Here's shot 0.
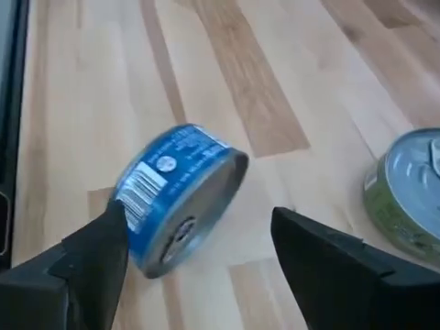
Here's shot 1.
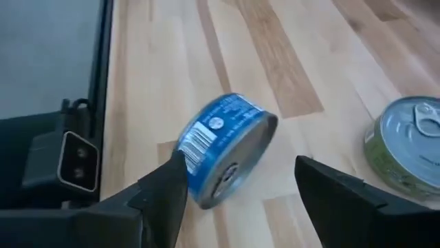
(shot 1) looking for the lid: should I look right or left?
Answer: right
